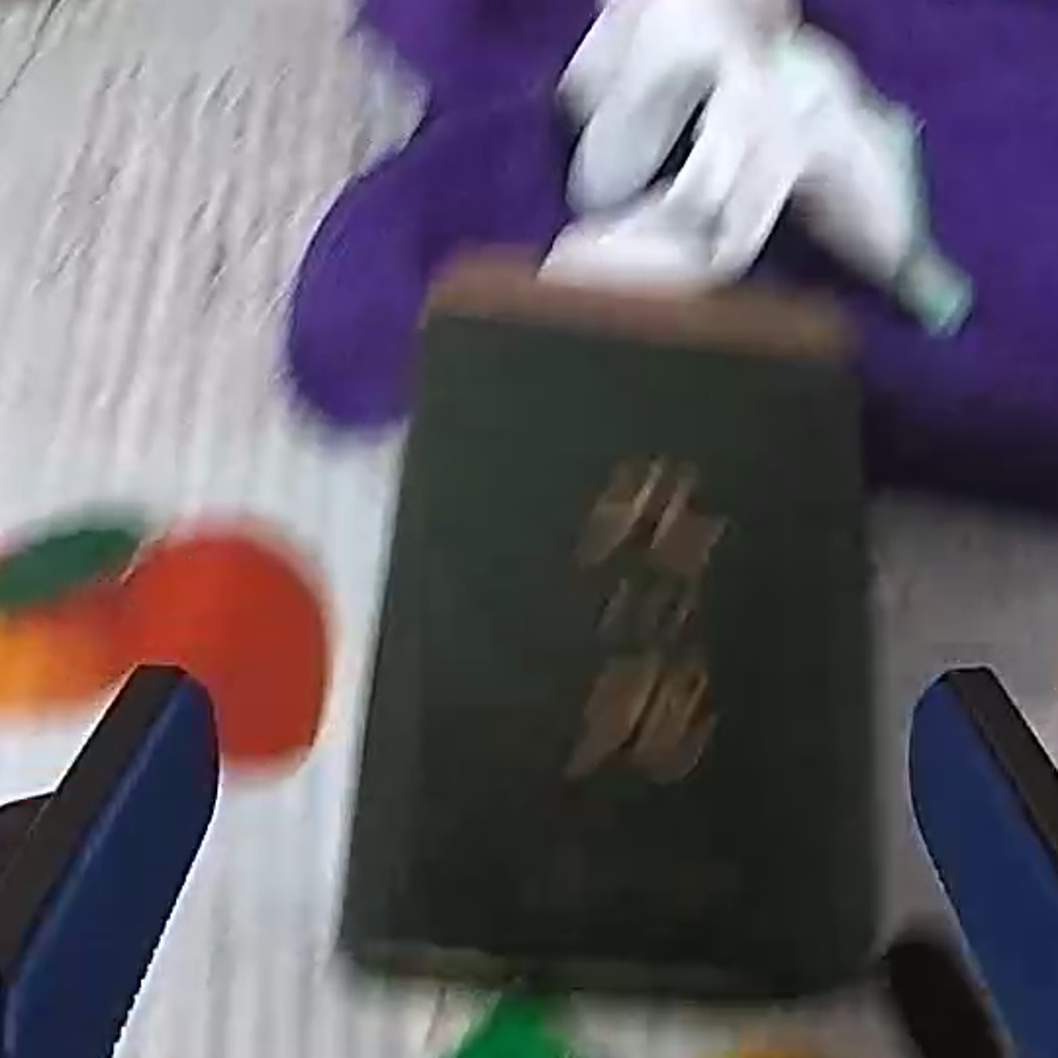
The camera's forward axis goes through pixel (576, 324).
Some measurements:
Identify the dark green book and give its position relative to the camera as x, y, z in meters, using the axes x right, y up, z forward.
Answer: (0.008, -0.046, 0.169)
